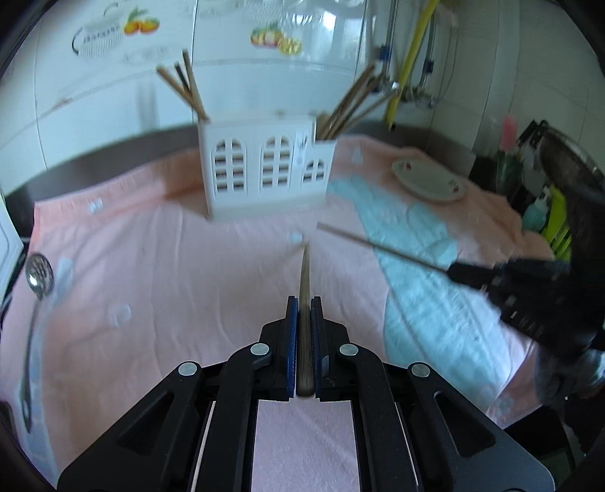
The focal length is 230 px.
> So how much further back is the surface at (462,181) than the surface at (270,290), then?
223 millimetres
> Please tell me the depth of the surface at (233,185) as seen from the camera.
290 millimetres
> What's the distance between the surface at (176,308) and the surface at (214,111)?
332 millimetres
